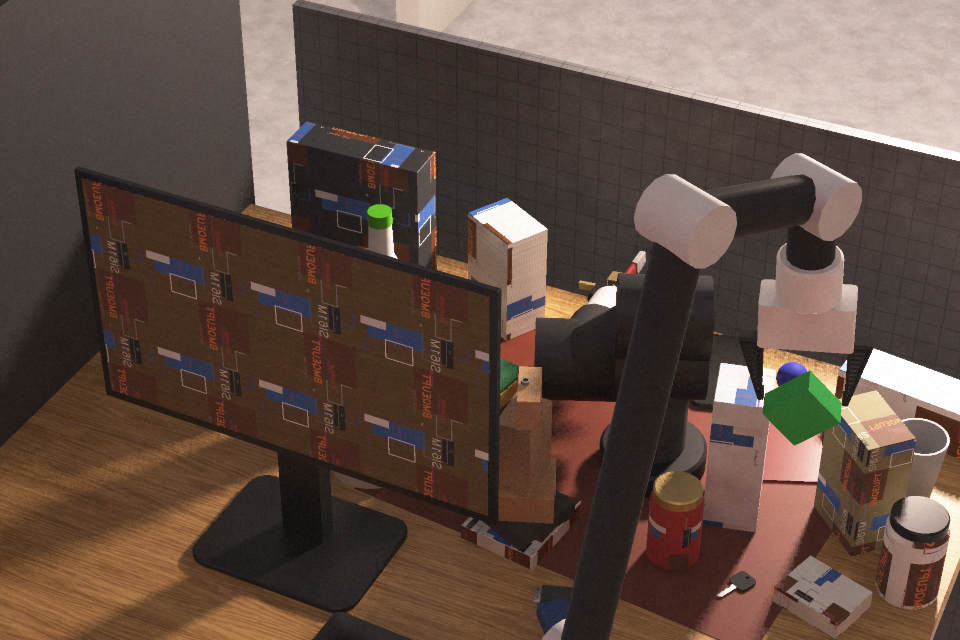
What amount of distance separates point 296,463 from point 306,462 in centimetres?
1.5

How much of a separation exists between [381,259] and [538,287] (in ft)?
2.134

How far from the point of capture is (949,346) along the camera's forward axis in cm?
272.6

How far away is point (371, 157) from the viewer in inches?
97.99

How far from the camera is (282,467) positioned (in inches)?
88.93

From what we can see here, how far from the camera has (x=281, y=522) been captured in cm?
233.0

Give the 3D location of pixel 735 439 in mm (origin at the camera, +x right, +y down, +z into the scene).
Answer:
(298, 140, 2252)

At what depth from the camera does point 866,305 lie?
2.749m

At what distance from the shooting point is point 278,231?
2.035 m

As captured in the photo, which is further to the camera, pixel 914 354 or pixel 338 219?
pixel 914 354

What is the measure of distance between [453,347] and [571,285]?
972 mm

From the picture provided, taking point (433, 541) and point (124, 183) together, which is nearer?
point (124, 183)

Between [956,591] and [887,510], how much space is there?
767 millimetres

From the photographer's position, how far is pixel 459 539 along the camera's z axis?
7.617 feet

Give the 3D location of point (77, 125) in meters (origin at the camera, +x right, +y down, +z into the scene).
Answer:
(-0.505, -0.244, 2.422)

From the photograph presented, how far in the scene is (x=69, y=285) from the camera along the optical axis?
2502 millimetres

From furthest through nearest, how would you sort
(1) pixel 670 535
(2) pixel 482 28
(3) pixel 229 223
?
(2) pixel 482 28
(1) pixel 670 535
(3) pixel 229 223

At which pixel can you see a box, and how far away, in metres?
(523, 450), 2.217 metres
